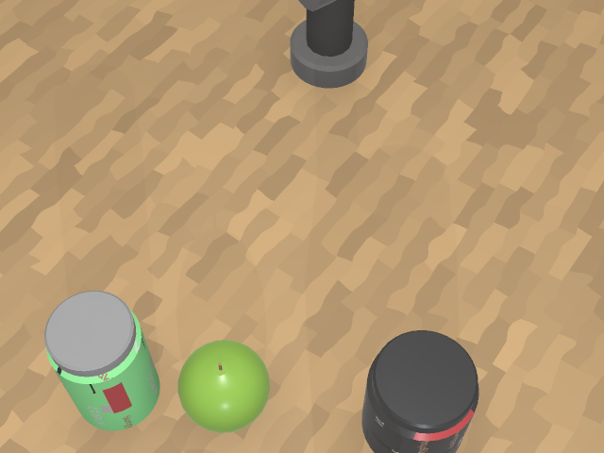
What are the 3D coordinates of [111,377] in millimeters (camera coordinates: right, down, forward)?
(-147, 117, 684)

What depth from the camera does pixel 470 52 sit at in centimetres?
101.5

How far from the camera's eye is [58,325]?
27.03 inches

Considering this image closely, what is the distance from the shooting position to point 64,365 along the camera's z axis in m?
0.670

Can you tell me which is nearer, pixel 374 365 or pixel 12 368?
pixel 374 365

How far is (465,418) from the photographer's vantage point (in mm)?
690

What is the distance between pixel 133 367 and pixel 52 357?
0.208 ft

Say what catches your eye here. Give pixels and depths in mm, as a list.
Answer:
- jar (419, 394): 683 mm

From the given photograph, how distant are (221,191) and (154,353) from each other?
0.189 m

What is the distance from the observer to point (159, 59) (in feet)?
3.316

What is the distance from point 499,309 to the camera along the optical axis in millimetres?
840

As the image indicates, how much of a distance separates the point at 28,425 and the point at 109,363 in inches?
6.35

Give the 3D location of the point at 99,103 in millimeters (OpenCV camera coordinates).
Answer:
(-223, -136, 977)

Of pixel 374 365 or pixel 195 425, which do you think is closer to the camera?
pixel 374 365

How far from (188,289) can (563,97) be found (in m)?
0.464

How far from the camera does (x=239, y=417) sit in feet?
2.399

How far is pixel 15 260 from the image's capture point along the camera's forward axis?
0.871 m

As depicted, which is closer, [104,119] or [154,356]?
[154,356]
